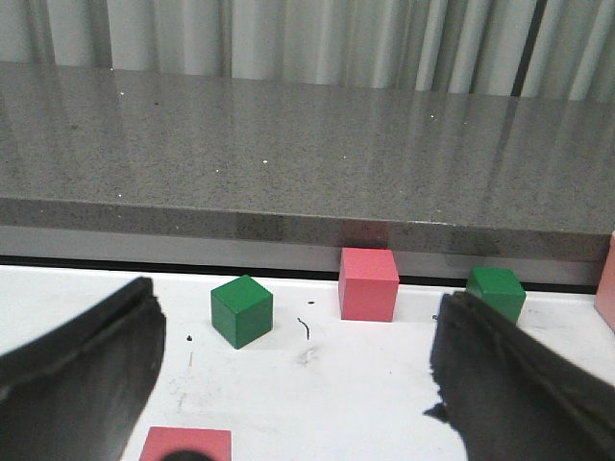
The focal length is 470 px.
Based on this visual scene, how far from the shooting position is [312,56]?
1.123m

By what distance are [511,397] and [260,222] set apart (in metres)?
0.498

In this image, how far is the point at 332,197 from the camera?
0.610 metres

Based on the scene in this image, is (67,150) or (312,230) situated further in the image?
(67,150)

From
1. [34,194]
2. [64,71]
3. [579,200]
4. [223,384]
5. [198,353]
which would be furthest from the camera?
[64,71]

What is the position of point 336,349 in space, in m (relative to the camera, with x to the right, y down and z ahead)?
(0.031, 0.151, 0.509)

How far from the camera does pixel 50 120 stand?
30.99 inches

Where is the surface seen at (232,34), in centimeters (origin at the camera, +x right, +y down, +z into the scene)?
(-17.8, -40.8, 110.5)

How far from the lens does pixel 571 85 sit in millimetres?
1157

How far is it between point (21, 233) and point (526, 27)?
1.083 meters

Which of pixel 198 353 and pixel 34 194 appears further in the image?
pixel 34 194

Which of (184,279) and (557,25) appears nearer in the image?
(184,279)

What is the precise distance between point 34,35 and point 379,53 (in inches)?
31.95

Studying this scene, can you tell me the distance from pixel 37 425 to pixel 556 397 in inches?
3.01

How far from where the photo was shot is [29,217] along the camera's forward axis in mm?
572

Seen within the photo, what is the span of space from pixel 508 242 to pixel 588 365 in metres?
0.155

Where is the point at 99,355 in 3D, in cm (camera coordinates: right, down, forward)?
(-3.7, 2.6, 8.3)

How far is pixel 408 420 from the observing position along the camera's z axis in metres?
0.438

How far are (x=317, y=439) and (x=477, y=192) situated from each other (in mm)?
396

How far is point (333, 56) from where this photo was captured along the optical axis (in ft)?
3.660

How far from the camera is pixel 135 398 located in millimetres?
99

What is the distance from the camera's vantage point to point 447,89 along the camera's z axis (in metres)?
1.178

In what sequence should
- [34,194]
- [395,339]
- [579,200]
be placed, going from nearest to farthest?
1. [395,339]
2. [34,194]
3. [579,200]
